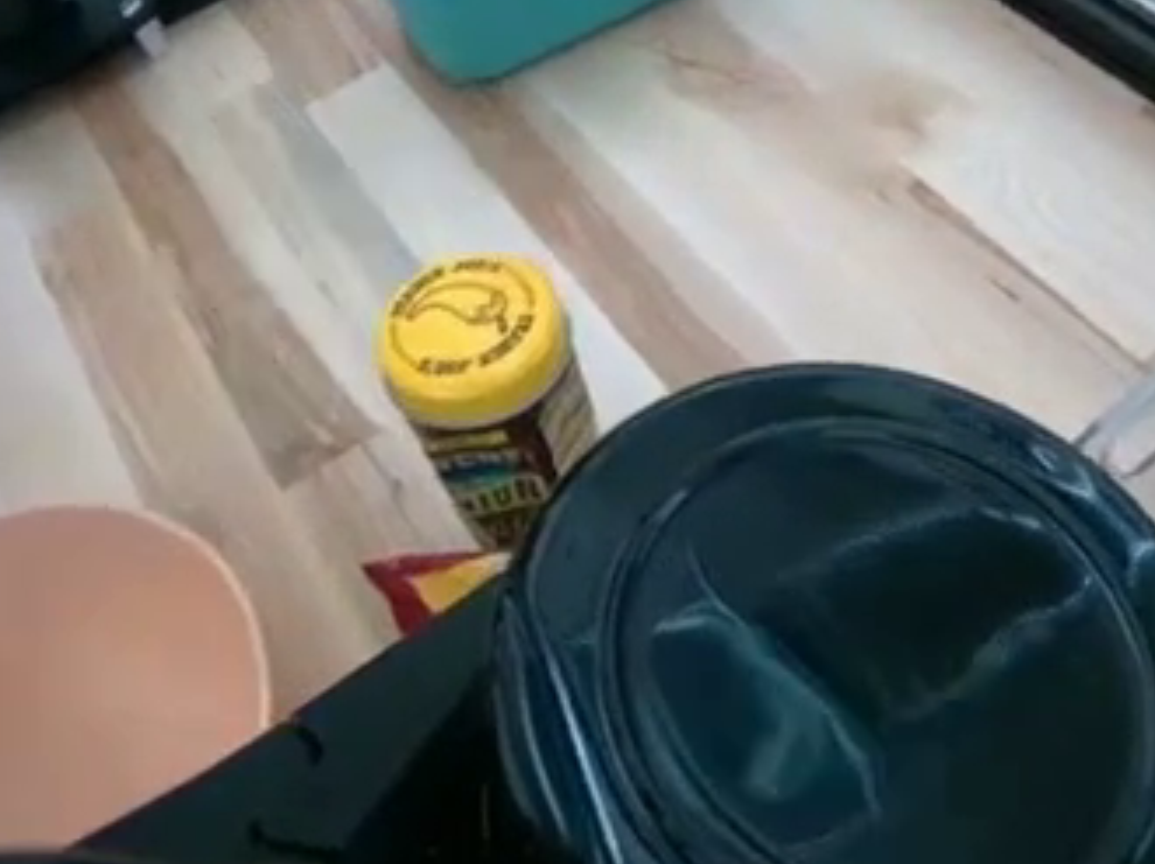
A horizontal line sweeps up the photo from the bottom edge. Which of the black lid located at (869, 701) or the round yellow lid located at (474, 334) does it touch first?
the black lid
If someone wrongly assumed the black lid located at (869, 701) and the round yellow lid located at (474, 334) were equally far from the camera, would they overestimate or underestimate how big the round yellow lid located at (474, 334) is compared with the black lid located at (869, 701)?
underestimate
If the round yellow lid located at (474, 334) and the black lid located at (869, 701) traded places in a tray, with the black lid located at (869, 701) moving to where the round yellow lid located at (474, 334) is, which way in the image would the black lid located at (869, 701) move, left or right?
left
Suppose a radar at the camera lens pinged once. Would the echo off the round yellow lid located at (474, 334) arrive after the echo off the black lid located at (869, 701)?
yes
Project the centers of the black lid located at (869, 701) and the round yellow lid located at (474, 334) onto the image's horizontal axis. Which end of the resulting interval, left or right, comes from the round yellow lid located at (474, 334)?
left
If you cropped rows off the top of the photo one at a time, which of the black lid located at (869, 701) or the round yellow lid located at (474, 334) would disappear first?
the round yellow lid
